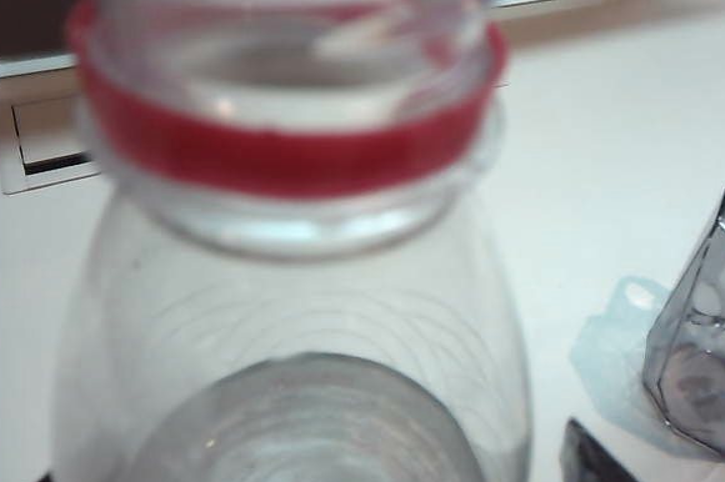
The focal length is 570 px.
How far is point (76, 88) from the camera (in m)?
0.45
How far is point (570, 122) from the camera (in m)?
0.48
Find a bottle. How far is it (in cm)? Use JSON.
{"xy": [290, 342], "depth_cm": 28.7}
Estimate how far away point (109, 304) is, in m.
0.29
